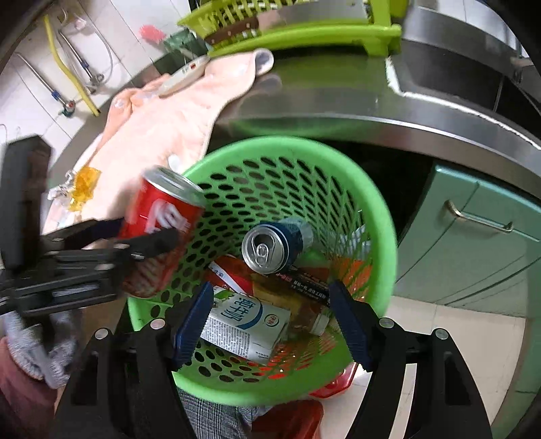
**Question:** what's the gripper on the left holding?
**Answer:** a red and silver can

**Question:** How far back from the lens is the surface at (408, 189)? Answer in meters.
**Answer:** Somewhere near 0.246m.

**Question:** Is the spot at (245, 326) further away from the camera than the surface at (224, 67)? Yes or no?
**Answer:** no

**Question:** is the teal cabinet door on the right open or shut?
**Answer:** it's shut

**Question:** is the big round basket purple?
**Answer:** no, it's green

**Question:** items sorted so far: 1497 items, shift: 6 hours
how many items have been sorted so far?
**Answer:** 1497 items have been sorted so far.

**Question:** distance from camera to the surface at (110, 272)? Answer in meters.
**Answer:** 0.086m.

